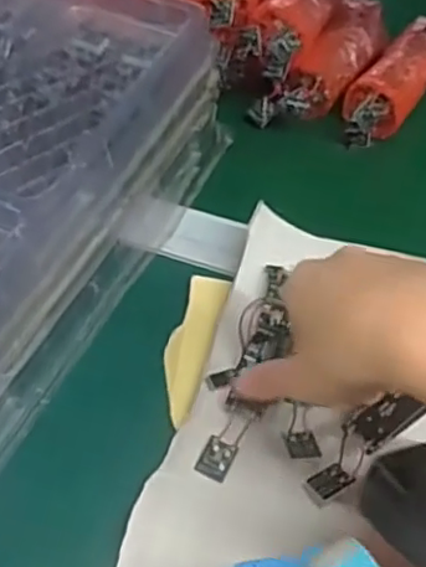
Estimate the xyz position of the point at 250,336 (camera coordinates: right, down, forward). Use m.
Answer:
(0.020, 0.029, 0.393)

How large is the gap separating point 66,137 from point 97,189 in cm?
4.8

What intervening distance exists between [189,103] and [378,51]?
18.6 cm

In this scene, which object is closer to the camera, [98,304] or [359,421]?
[359,421]

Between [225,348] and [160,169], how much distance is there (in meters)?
0.118

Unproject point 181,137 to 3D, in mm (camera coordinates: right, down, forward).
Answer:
(-19, -89, 447)

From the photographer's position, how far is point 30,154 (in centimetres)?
39.7

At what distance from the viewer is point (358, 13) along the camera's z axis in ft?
1.798

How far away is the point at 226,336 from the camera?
1.283 ft

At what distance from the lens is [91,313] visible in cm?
40.6

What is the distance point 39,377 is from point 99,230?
0.273 feet

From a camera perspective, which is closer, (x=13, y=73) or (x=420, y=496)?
(x=420, y=496)

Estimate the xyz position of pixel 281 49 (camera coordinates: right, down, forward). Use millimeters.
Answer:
(45, -154, 485)

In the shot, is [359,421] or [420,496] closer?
[420,496]

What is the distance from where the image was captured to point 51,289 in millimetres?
362

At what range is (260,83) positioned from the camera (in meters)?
0.533

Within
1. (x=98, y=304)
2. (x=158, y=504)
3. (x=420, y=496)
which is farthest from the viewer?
(x=98, y=304)

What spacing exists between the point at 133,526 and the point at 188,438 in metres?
0.051

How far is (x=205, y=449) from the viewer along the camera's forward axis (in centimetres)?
36.0

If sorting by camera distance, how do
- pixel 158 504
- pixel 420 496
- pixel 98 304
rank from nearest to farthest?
1. pixel 420 496
2. pixel 158 504
3. pixel 98 304

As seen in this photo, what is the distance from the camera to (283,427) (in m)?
0.369

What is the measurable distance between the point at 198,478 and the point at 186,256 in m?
0.150

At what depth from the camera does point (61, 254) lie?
36.3cm
